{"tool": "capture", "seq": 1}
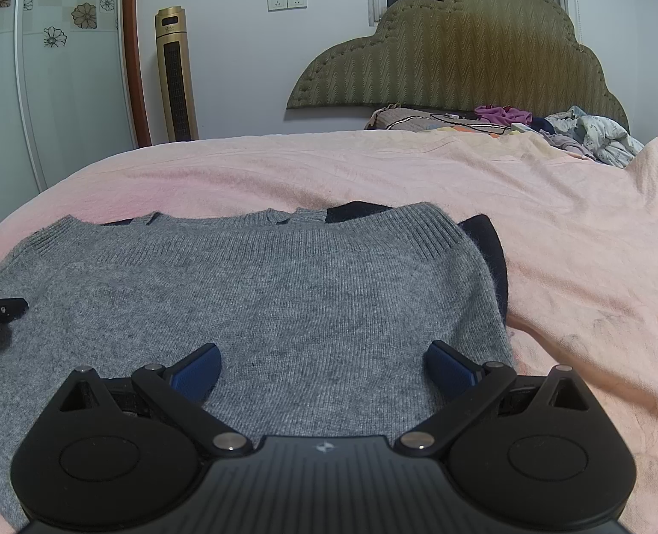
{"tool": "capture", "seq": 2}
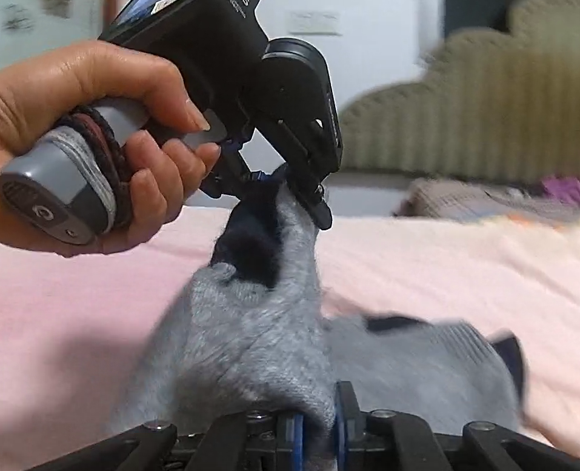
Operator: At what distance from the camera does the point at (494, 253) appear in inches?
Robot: ~22.1 inches
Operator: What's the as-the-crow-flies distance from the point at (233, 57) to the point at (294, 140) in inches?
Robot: ~2.4 inches
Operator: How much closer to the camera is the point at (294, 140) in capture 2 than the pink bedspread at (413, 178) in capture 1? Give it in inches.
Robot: 4.0 inches
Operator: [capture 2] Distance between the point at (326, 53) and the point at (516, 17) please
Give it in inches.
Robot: ~27.4 inches
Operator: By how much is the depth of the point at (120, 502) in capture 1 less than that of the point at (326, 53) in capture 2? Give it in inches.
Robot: 57.0 inches
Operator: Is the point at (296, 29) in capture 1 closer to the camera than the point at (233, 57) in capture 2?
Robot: no
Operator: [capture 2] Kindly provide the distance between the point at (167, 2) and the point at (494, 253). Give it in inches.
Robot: ~20.2 inches
